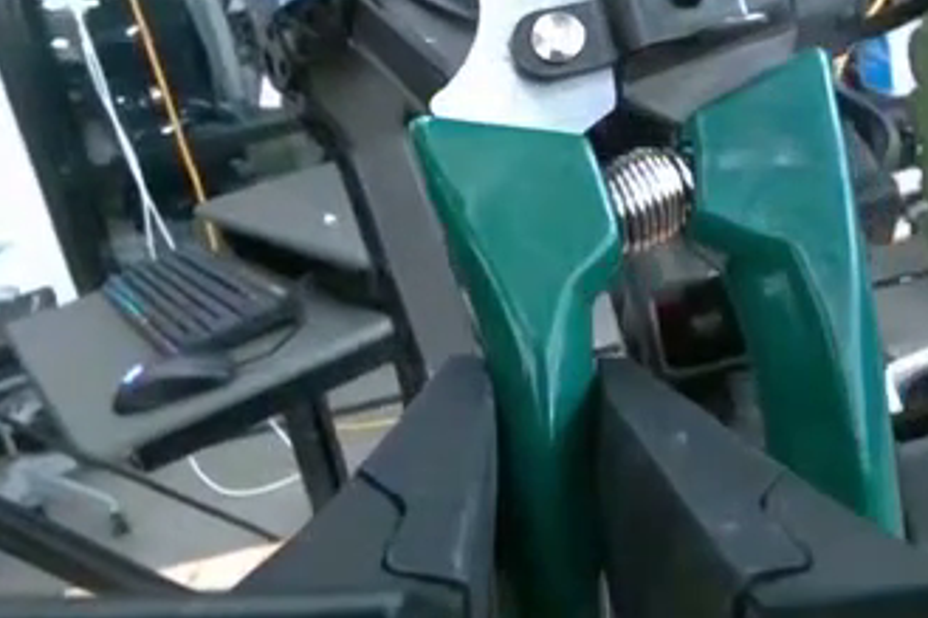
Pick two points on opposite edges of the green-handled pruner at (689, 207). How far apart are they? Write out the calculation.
True size: about 4.4 cm
Edges: (449, 247), (847, 181)
Size in pixels = sqrt((847 - 449)^2 + (247 - 181)^2) = 403 px
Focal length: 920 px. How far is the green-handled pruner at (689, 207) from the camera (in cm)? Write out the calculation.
Depth = focal length * true size / size in pixels = 920 * 4.4 / 403 = 10.0 cm
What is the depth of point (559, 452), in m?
0.096
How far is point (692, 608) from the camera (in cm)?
6.9
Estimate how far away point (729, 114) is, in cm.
10.3
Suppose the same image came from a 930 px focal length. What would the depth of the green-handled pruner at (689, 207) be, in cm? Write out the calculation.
Depth = focal length * true size / size in pixels = 930 * 4.4 / 403 = 10.2 cm
